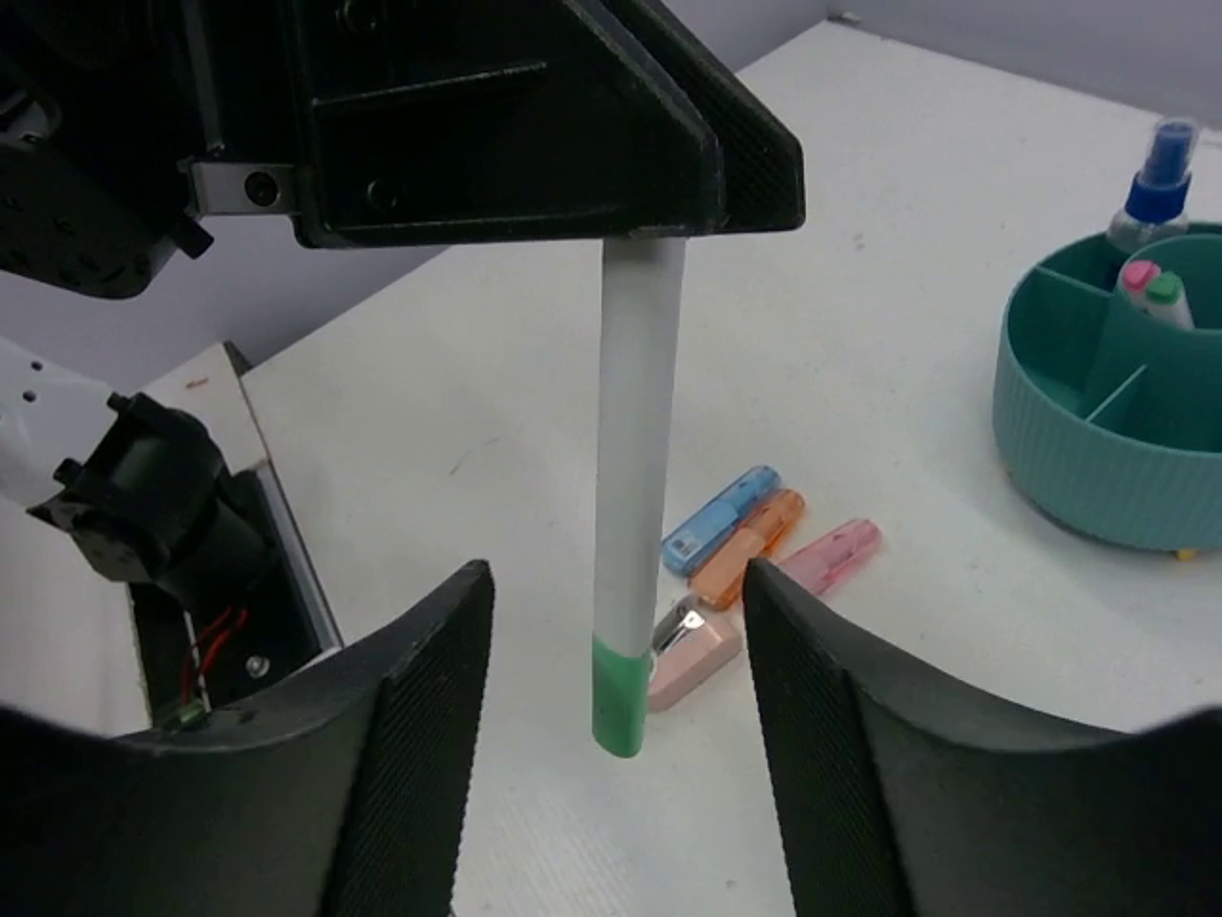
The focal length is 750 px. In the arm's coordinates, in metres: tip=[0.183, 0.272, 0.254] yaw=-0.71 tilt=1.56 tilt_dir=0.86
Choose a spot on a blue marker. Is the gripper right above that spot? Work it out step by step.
Blue marker: pixel (690, 545)
Where the gripper would land: (774, 847)
Gap right in the image ~ -0.027 m
Gap up in the image ~ 0.155 m
Image right, in the arm's axes = (cos(yaw), sin(yaw)) = (cos(-0.71), sin(-0.71)) = (0.758, -0.652)
Image up, in the arm's axes = (-sin(yaw), cos(yaw)) = (0.652, 0.758)
Move = gap right * image right + gap up * image up = -0.027 * (0.758, -0.652) + 0.155 * (0.652, 0.758) = (0.081, 0.135) m
New position = tip + move = (0.183, 0.272) + (0.081, 0.135) = (0.264, 0.407) m
Length of the move = sqrt(0.081**2 + 0.135**2) = 0.157 m
Lined up (within 0.02 m)? 0.157 >= 0.02, so no
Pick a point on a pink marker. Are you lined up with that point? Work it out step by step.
Pink marker: pixel (837, 554)
Where the gripper would land: (774, 847)
Gap right in the image ~ 0.051 m
Gap up in the image ~ 0.137 m
Image right, in the arm's axes = (cos(yaw), sin(yaw)) = (cos(-0.71), sin(-0.71)) = (0.758, -0.652)
Image up, in the arm's axes = (-sin(yaw), cos(yaw)) = (0.652, 0.758)
Move = gap right * image right + gap up * image up = 0.051 * (0.758, -0.652) + 0.137 * (0.652, 0.758) = (0.128, 0.071) m
New position = tip + move = (0.183, 0.272) + (0.128, 0.071) = (0.311, 0.343) m
Length of the move = sqrt(0.128**2 + 0.071**2) = 0.146 m
Lined up (within 0.02 m)? 0.146 >= 0.02, so no
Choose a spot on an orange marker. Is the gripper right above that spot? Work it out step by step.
Orange marker: pixel (718, 581)
Where the gripper would land: (774, 847)
Gap right in the image ~ -0.012 m
Gap up in the image ~ 0.129 m
Image right, in the arm's axes = (cos(yaw), sin(yaw)) = (cos(-0.71), sin(-0.71)) = (0.758, -0.652)
Image up, in the arm's axes = (-sin(yaw), cos(yaw)) = (0.652, 0.758)
Move = gap right * image right + gap up * image up = -0.012 * (0.758, -0.652) + 0.129 * (0.652, 0.758) = (0.075, 0.106) m
New position = tip + move = (0.183, 0.272) + (0.075, 0.106) = (0.258, 0.378) m
Length of the move = sqrt(0.075**2 + 0.106**2) = 0.130 m
Lined up (within 0.02 m)? 0.130 >= 0.02, so no
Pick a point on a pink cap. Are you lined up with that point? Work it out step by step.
Pink cap: pixel (1138, 272)
Where the gripper would land: (774, 847)
Gap right in the image ~ 0.185 m
Gap up in the image ~ 0.170 m
Image right, in the arm's axes = (cos(yaw), sin(yaw)) = (cos(-0.71), sin(-0.71)) = (0.758, -0.652)
Image up, in the arm's axes = (-sin(yaw), cos(yaw)) = (0.652, 0.758)
Move = gap right * image right + gap up * image up = 0.185 * (0.758, -0.652) + 0.170 * (0.652, 0.758) = (0.251, 0.008) m
New position = tip + move = (0.183, 0.272) + (0.251, 0.008) = (0.434, 0.280) m
Length of the move = sqrt(0.251**2 + 0.008**2) = 0.251 m
Lined up (within 0.02 m)? 0.251 >= 0.02, so no
